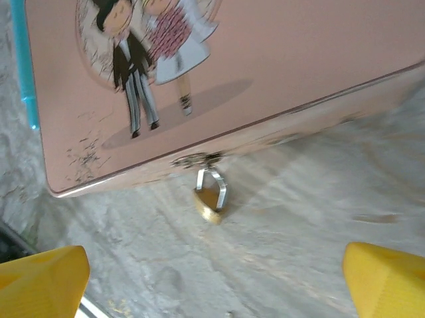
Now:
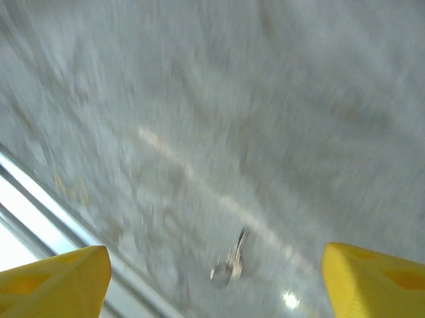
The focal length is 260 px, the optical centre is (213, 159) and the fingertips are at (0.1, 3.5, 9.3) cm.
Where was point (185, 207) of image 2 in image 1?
[187, 302]
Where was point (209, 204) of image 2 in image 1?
[201, 297]
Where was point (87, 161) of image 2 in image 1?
[125, 284]
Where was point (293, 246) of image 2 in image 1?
out of view
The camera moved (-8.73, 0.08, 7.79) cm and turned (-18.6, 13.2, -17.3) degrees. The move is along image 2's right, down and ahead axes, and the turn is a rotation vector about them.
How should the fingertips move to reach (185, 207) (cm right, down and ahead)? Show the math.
In image 1: (187, 302)
Lens distortion: small
Without the rotation = (187, 302) rotated by (18.6, -13.2, 17.3) degrees = (103, 190)
Shift in x = 103 - 185 = -82 px
Pixels from centre = 103 - 213 = -110 px
Depth = (focal length · move right - pixels from centre · move ahead) / shift = (260 · (-8.73) - (-110) · 7.79) / (-82) = (-2269.8 - (-856.9)) / (-82) = -1412.9 / (-82) = 17.2 cm
Right of the camera = (x - centre x) · depth / focal length = (185 - 213) · 17.2 / 260 = -1.9 cm
Down from the camera = (y - centre y) · depth / focal length = (207 - 159) · 17.2 / 260 = 3.2 cm
Offset = (right, down, depth) - fingertips = (-1.9, 3.2, 17.2) - (0.1, 3.5, 9.3) = (-2.0, -0.3, 7.9) cm
Between the fingers? no
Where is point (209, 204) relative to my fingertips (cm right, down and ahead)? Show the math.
In image 1: (201, 297)
Lens distortion: small
Without the rotation = (201, 297) rotated by (18.6, -13.2, 17.3) degrees = (117, 189)
Shift in x = 117 - 209 = -92 px
Pixels from centre = 117 - 213 = -96 px
Depth = (focal length · move right - pixels from centre · move ahead) / shift = (260 · (-8.73) - (-96) · 7.79) / (-92) = (-2269.8 - (-747.84)) / (-92) = -1521.96 / (-92) = 16.5 cm
Right of the camera = (x - centre x) · depth / focal length = (209 - 213) · 16.5 / 260 = -0.3 cm
Down from the camera = (y - centre y) · depth / focal length = (204 - 159) · 16.5 / 260 = 2.9 cm
Offset = (right, down, depth) - fingertips = (-0.3, 2.9, 16.5) - (0.1, 3.5, 9.3) = (-0.4, -0.6, 7.2) cm
Between the fingers? no
